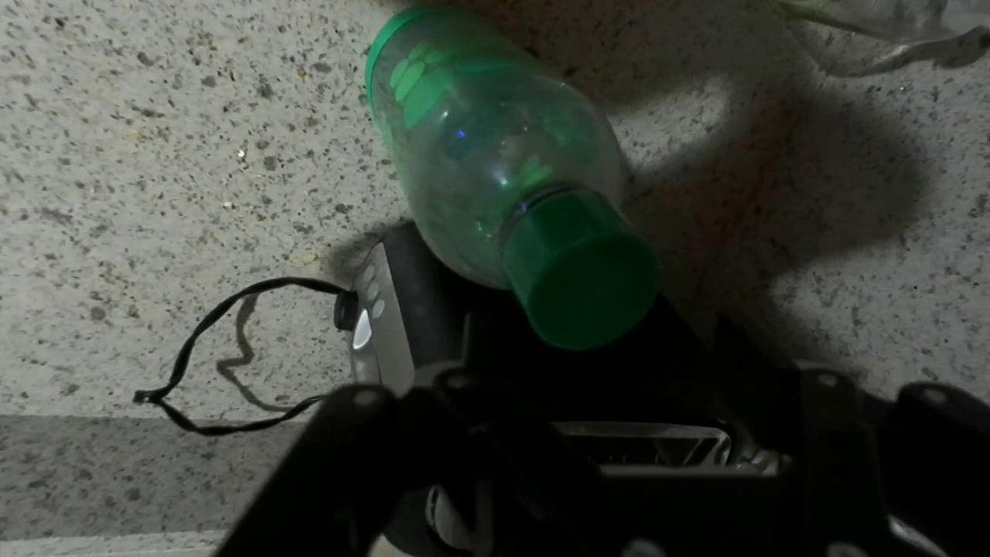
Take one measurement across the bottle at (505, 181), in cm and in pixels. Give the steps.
True size ≈ 7.8 cm
Edges: (444, 262), (576, 90)
Apparent size = √((576 − 444)² + (262 − 90)²) = 217 px
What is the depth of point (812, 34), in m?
0.42
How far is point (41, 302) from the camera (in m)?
0.37
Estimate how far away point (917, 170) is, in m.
0.39
